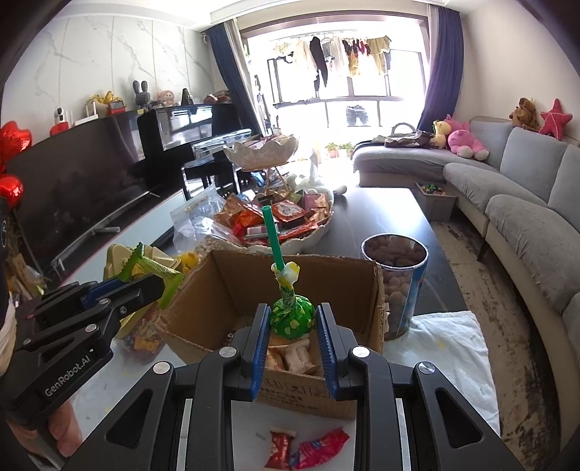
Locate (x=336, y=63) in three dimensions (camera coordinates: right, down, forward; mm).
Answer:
(587, -2525, 2202)

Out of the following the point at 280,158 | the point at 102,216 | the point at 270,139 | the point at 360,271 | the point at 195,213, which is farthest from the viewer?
the point at 102,216

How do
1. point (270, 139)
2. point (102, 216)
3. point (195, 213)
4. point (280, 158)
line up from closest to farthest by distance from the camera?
point (270, 139)
point (280, 158)
point (195, 213)
point (102, 216)

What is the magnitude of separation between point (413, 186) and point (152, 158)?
2.105 meters

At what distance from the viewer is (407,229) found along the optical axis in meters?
0.583

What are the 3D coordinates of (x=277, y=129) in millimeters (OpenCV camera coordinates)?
(-295, -2210, 3677)

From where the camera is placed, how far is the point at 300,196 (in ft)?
1.791

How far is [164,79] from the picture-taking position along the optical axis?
1447 mm

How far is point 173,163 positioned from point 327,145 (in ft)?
9.391

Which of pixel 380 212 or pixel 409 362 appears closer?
pixel 409 362

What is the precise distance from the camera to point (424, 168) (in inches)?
55.79

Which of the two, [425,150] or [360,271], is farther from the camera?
[425,150]

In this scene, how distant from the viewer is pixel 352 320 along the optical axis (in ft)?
1.007

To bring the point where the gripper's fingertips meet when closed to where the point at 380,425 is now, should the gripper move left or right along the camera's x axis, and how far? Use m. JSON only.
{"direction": "right", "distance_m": 0.022}

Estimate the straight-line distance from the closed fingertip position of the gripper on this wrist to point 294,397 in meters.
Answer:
0.121

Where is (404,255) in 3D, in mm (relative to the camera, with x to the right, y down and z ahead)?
(166, 9, 307)

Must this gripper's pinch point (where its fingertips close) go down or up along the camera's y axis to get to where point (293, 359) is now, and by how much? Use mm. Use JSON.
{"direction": "down", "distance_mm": 112}

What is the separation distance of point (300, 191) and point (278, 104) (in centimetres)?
385.6

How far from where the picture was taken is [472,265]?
3.058ft

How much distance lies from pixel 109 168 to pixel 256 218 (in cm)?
153.6

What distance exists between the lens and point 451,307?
0.335m

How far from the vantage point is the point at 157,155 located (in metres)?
1.424

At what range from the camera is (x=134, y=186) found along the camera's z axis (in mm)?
1442

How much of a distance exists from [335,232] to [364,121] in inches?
147.42

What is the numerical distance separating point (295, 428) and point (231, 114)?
286.2 centimetres

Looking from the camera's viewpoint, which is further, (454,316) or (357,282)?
(454,316)

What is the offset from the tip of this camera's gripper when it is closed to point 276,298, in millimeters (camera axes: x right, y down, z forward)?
(-25, 36, 196)
